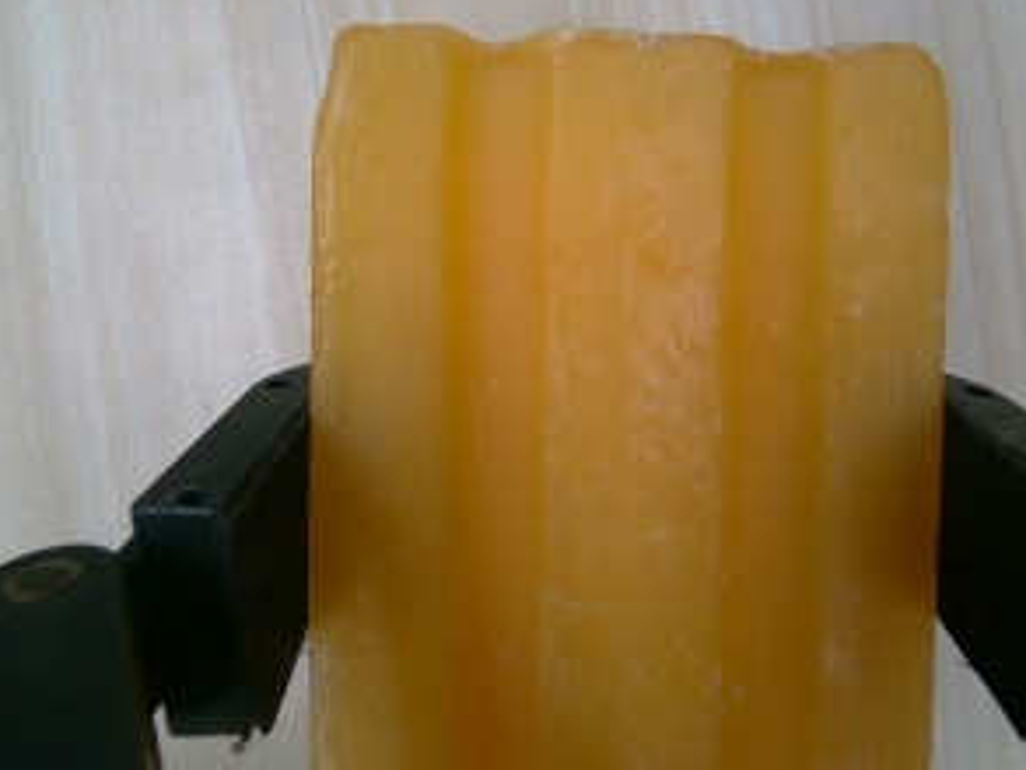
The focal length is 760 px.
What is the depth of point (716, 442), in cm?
7.7
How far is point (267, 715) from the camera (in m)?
0.075
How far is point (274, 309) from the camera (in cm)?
17.1
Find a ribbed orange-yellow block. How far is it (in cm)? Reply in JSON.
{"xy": [628, 225], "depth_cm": 7.7}
